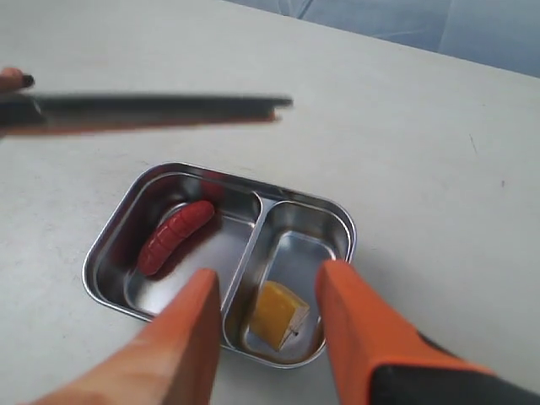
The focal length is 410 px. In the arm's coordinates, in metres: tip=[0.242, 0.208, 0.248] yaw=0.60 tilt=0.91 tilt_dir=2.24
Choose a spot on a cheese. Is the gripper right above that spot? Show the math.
Cheese: pixel (280, 312)
Where the gripper would land: (291, 396)
Error right in the image ≈ -0.007 m
Error up in the image ≈ 0.058 m
Image right, in the arm's axes = (cos(yaw), sin(yaw)) = (cos(0.60), sin(0.60)) = (0.825, 0.565)
Image up, in the arm's axes = (-sin(yaw), cos(yaw)) = (-0.565, 0.825)
Move = error right × image right + error up × image up = -0.007 × (0.825, 0.565) + 0.058 × (-0.565, 0.825) = (-0.039, 0.044) m
New position = tip + move = (0.242, 0.208) + (-0.039, 0.044) = (0.203, 0.252) m
Distance to move = √((-0.039)² + 0.044²) = 0.059 m
Lined up (within 0.02 m)? 0.059 ≥ 0.02, so no
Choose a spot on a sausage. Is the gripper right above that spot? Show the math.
Sausage: pixel (196, 214)
Where the gripper would land: (291, 396)
Error right in the image ≈ -0.095 m
Error up in the image ≈ 0.164 m
Image right, in the arm's axes = (cos(yaw), sin(yaw)) = (cos(0.60), sin(0.60)) = (0.825, 0.565)
Image up, in the arm's axes = (-sin(yaw), cos(yaw)) = (-0.565, 0.825)
Move = error right × image right + error up × image up = -0.095 × (0.825, 0.565) + 0.164 × (-0.565, 0.825) = (-0.171, 0.082) m
New position = tip + move = (0.242, 0.208) + (-0.171, 0.082) = (0.071, 0.290) m
Distance to move = √((-0.171)² + 0.082²) = 0.190 m
Lined up (within 0.02 m)? 0.190 ≥ 0.02, so no
